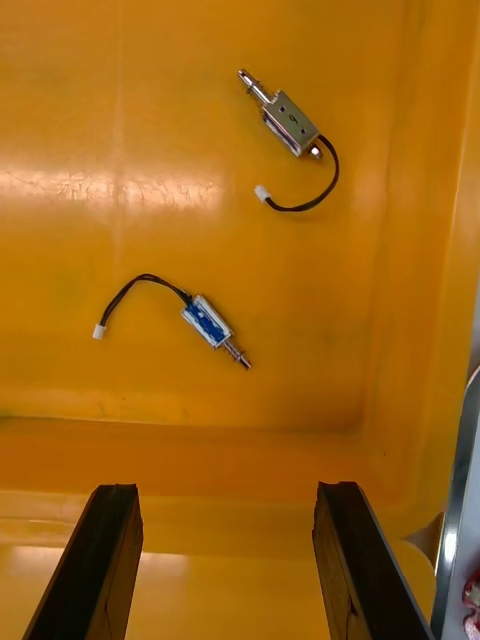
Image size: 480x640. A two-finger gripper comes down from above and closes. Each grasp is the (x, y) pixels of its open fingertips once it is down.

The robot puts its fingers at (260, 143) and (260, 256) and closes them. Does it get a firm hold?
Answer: Yes

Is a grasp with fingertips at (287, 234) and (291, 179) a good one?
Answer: Yes

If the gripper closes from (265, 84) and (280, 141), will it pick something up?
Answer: No

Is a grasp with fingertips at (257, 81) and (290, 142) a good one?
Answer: No

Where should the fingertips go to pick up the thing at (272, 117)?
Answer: [[249, 137], [299, 87]]

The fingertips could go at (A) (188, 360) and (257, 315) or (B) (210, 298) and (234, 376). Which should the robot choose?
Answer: A

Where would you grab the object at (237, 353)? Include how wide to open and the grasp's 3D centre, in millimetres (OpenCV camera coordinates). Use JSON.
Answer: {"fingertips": [[191, 349], [240, 309]], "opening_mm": 37, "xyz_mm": [-8, 11, 230]}

